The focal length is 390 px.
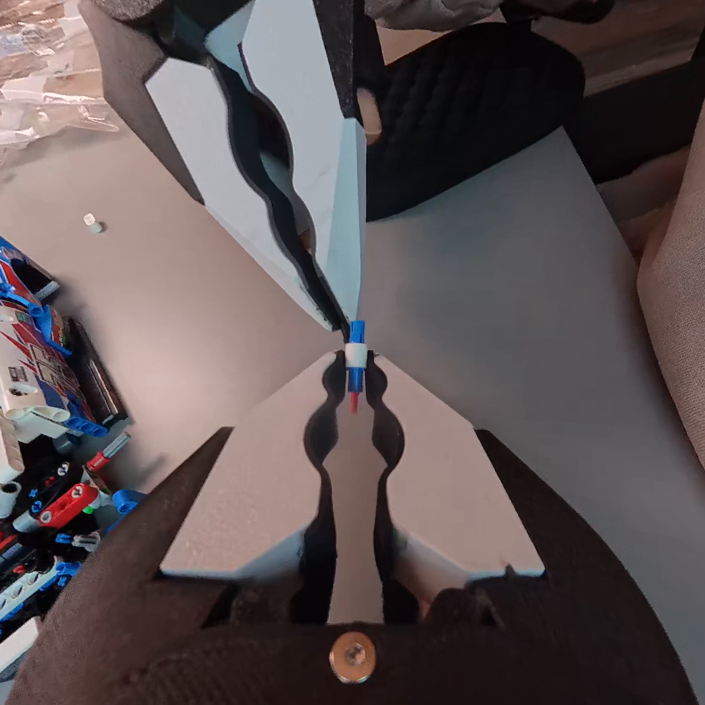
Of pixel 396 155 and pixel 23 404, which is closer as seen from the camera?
pixel 23 404

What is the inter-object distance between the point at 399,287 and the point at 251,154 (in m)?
0.102

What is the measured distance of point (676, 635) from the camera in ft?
0.379

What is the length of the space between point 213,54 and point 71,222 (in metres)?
0.269

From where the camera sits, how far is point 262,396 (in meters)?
0.204

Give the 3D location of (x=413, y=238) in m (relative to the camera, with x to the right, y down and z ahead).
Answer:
(0.036, -0.065, 0.237)

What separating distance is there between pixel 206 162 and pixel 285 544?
12.9 cm

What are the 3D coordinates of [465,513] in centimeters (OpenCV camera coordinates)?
(2.2, 3.1, 7.1)

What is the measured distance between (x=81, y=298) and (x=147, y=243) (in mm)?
62

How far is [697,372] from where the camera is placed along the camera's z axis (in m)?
0.141

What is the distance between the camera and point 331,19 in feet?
0.392

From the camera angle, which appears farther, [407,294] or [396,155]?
[396,155]

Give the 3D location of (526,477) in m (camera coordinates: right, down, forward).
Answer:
(0.037, 0.027, 0.080)

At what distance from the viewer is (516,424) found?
0.164m

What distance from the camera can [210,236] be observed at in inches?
11.25

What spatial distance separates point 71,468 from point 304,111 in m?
0.180

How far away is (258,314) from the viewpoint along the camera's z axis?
23.5 centimetres

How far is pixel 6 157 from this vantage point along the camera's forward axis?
0.423m

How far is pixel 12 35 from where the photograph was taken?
1.290 feet

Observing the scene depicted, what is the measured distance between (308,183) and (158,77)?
0.203 ft
